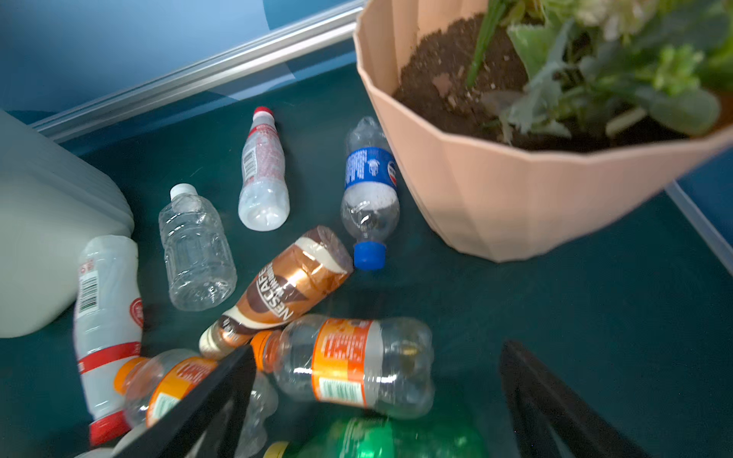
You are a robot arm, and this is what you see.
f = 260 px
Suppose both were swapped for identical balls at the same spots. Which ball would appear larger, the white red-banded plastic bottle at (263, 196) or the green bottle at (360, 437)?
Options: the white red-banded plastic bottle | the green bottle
the green bottle
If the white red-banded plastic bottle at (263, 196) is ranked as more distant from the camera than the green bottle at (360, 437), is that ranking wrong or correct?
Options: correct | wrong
correct
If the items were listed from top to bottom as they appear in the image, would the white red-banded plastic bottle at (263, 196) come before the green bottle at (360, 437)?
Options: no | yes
yes
